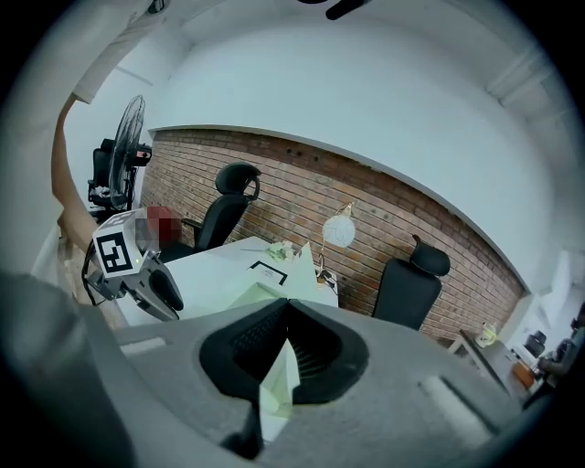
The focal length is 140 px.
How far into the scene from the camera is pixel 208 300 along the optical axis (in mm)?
332

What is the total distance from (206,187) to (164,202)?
821 mm

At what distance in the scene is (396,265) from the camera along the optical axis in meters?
0.57

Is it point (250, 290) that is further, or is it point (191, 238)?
point (191, 238)

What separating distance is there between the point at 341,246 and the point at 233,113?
3.710 feet

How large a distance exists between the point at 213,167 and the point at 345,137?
3.395 ft

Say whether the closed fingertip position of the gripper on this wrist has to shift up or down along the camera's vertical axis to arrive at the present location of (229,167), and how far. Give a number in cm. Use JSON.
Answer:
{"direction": "up", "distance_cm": 31.2}

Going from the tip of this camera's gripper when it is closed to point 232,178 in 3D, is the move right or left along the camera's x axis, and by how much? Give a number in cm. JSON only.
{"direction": "left", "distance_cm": 24.0}

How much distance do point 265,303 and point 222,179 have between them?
550mm

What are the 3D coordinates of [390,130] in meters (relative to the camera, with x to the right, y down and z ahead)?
(0.542, -0.539, 0.538)

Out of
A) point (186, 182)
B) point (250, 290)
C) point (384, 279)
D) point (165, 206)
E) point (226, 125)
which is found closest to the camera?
point (250, 290)

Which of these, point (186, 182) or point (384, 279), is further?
point (186, 182)

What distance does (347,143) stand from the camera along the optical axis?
0.62m

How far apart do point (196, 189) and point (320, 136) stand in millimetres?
1127

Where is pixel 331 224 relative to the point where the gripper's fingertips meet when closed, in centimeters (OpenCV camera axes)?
(17.2, -8.0, 41.5)

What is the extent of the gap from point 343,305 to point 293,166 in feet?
3.27

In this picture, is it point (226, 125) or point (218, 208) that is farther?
point (226, 125)

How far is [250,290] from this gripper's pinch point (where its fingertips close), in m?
0.32

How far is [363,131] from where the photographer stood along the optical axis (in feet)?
1.92

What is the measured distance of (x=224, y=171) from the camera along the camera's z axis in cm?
50.1

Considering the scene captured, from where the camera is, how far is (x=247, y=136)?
36.02 inches

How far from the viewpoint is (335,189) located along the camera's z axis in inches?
31.23

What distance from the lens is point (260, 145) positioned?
35.13 inches

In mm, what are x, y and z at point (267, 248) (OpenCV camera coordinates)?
(-130, 101, 822)

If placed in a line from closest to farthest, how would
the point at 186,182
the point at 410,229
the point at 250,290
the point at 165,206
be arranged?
1. the point at 250,290
2. the point at 410,229
3. the point at 186,182
4. the point at 165,206

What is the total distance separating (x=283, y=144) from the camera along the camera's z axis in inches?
33.30

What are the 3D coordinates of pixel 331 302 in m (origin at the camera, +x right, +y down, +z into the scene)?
(0.179, 0.299, 0.533)
